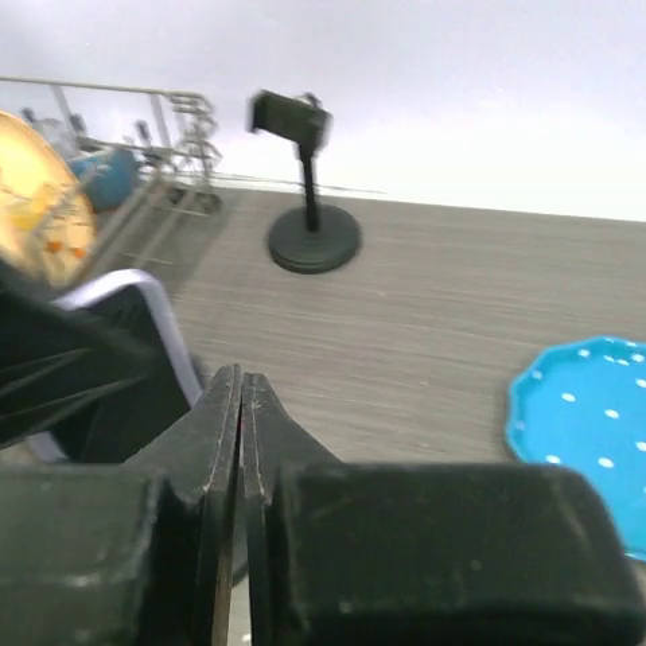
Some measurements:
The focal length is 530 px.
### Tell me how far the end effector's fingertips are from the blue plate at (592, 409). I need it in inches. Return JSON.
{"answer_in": 16.0}

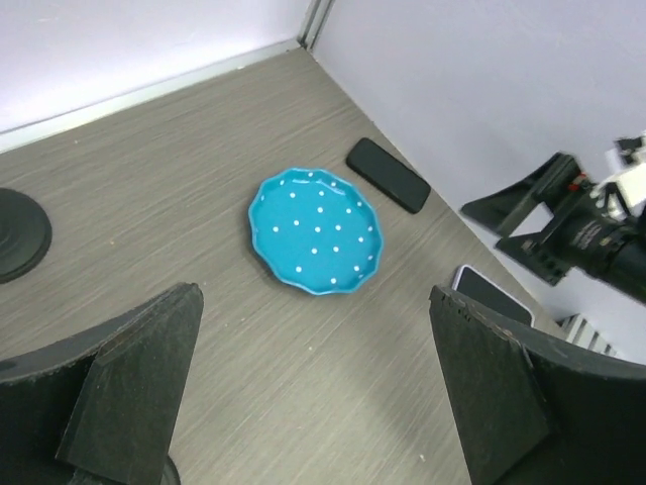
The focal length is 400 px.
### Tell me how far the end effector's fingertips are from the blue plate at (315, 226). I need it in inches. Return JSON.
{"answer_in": 16.4}

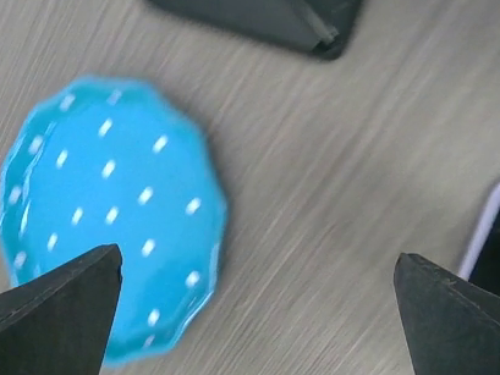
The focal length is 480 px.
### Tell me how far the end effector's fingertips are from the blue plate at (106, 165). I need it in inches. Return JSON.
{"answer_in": 8.9}

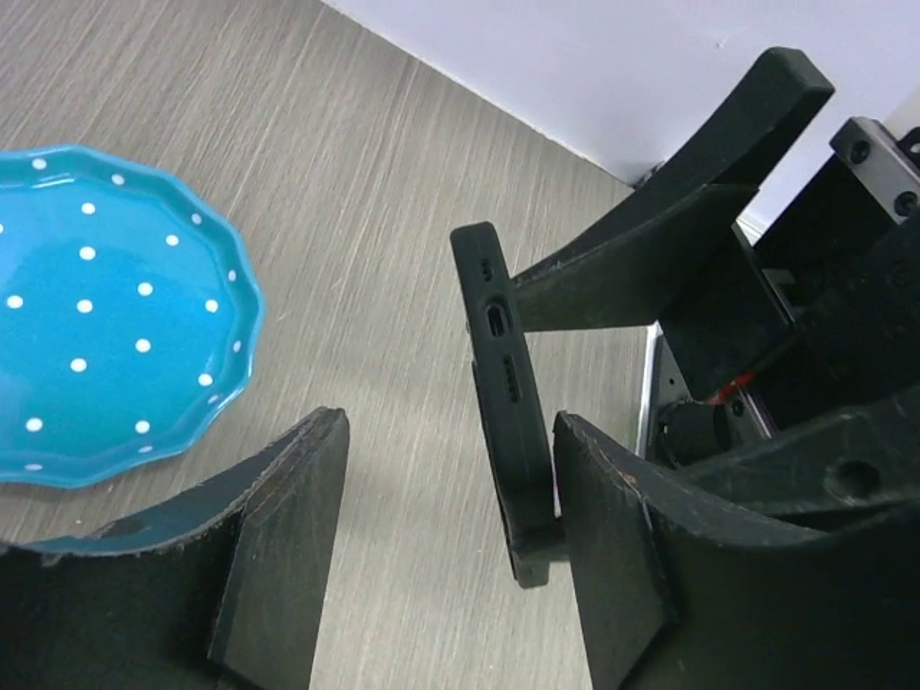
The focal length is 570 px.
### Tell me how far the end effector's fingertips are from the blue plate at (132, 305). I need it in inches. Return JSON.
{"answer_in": 10.7}

